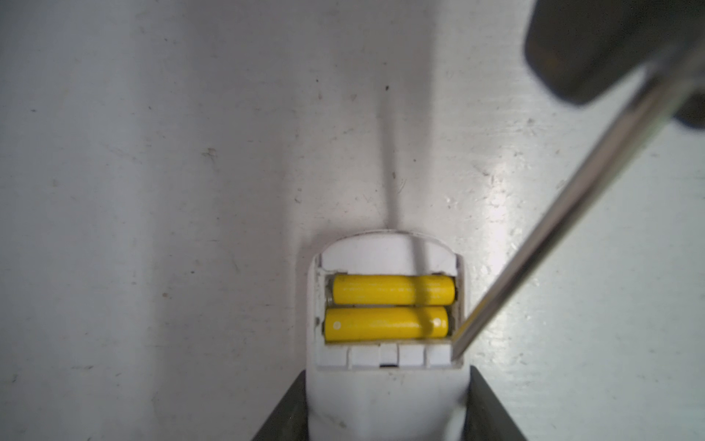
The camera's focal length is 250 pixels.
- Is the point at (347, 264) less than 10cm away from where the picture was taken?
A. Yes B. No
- A
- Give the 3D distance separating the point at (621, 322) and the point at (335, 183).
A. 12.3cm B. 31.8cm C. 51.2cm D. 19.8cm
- A
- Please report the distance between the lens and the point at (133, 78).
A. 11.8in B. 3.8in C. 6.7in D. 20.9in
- B
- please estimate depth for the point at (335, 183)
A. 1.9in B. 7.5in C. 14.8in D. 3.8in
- D
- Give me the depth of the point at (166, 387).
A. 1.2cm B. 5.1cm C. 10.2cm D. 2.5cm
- C
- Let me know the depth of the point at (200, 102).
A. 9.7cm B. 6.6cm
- A
